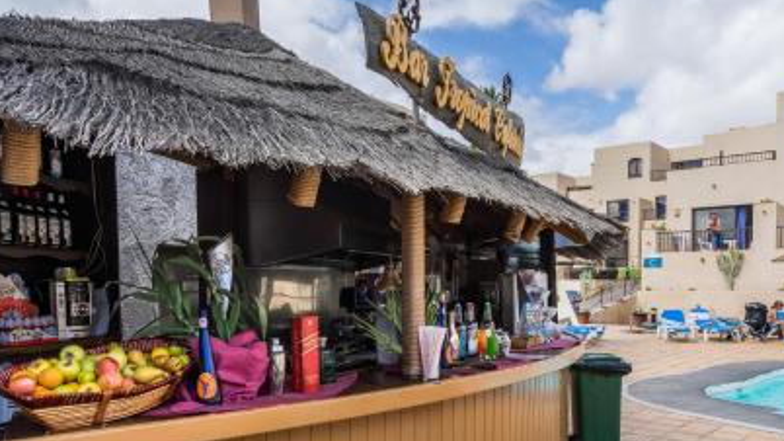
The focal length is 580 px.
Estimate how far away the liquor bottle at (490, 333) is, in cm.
392.5
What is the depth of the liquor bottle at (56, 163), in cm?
445.5
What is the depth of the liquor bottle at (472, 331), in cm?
391.8
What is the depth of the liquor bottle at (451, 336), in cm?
363.0
